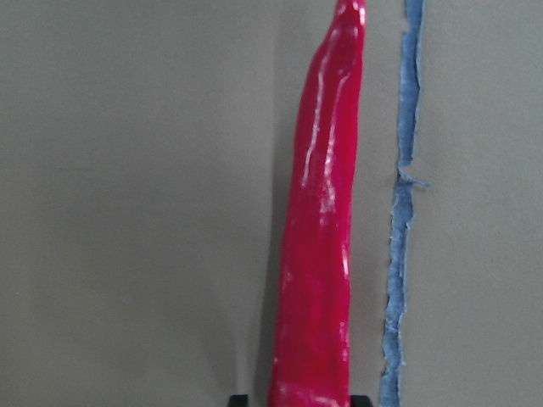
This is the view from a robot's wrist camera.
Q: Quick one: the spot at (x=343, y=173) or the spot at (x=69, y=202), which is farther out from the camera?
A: The spot at (x=69, y=202).
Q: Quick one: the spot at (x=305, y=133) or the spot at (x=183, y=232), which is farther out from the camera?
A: The spot at (x=183, y=232).
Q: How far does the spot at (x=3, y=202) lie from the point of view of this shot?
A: Around 180 millimetres.
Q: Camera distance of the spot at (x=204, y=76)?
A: Around 176 millimetres.
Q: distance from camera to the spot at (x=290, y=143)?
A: Around 173 millimetres.
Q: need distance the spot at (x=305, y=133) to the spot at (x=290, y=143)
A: Around 24 millimetres.
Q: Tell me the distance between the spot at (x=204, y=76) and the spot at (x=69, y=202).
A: Around 84 millimetres.
